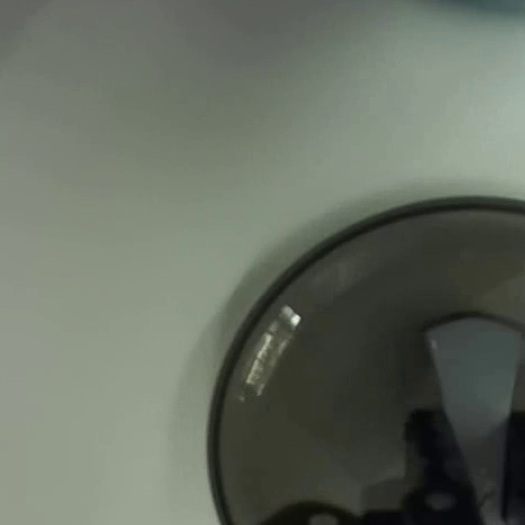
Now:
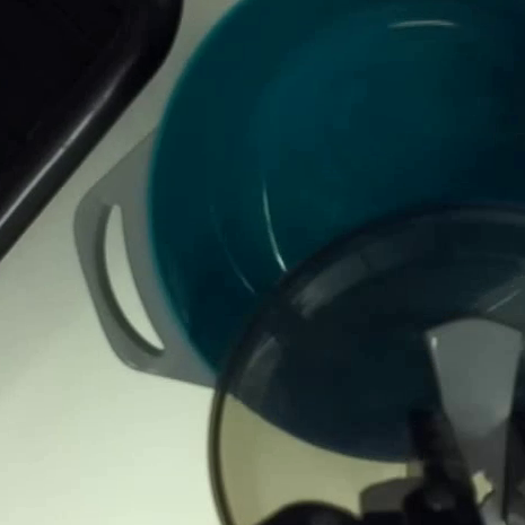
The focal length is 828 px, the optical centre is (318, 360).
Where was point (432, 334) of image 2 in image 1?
moved
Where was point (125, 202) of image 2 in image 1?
out of view
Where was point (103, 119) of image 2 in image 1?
out of view
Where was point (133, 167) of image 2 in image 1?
out of view
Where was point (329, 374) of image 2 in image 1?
moved
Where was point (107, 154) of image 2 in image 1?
out of view
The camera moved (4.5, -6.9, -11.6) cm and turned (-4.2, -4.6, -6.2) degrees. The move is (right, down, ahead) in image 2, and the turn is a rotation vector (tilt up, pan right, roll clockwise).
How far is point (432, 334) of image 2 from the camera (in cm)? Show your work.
Match in image 1: it moved, so can't triangulate
Depth: about 17.3 cm
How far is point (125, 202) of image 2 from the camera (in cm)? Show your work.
Match in image 1: out of view, so can't triangulate
Depth: about 18.7 cm
